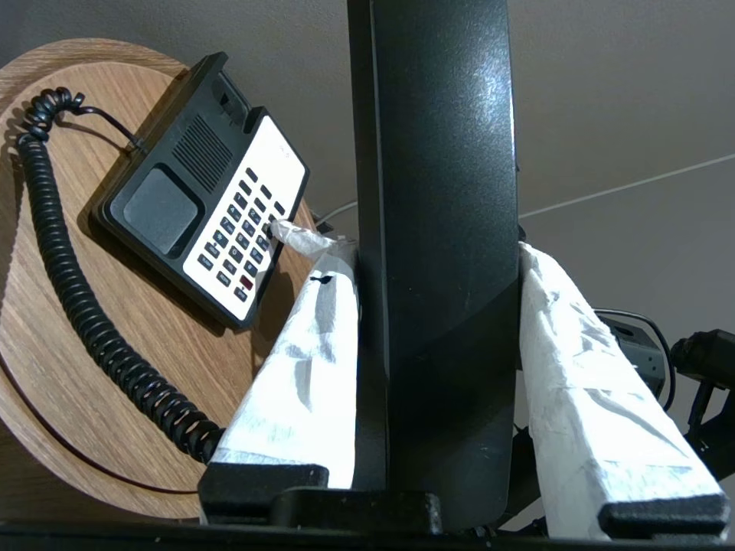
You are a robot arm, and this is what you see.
The phone handset at (435, 191) is how far from the camera?
Around 98 mm
Work out whether the surface at (481, 111) or the surface at (253, 280) is the more distant one.
The surface at (253, 280)
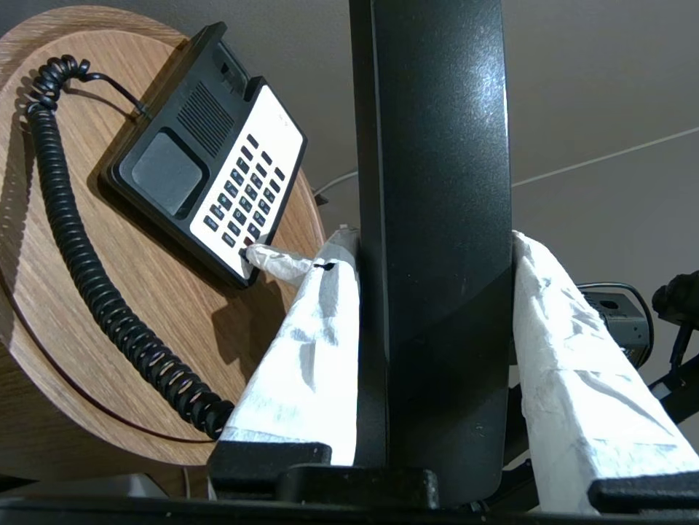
The surface at (31, 321) is how far from the camera?
Around 315 mm
Work out whether the surface at (212, 286) or the phone handset at (432, 146) is the more distant one.
The surface at (212, 286)
